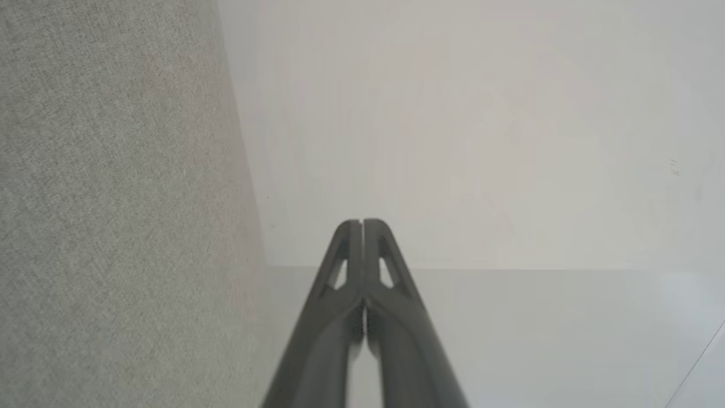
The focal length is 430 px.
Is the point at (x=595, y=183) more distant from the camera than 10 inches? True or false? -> True.
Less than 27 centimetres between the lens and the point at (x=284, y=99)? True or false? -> False.
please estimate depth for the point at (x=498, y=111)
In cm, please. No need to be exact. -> 62 centimetres.
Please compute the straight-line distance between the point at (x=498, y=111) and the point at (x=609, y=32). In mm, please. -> 171 millimetres.
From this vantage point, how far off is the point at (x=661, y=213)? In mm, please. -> 699 millimetres.
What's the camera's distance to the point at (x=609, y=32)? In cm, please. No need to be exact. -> 53 centimetres.
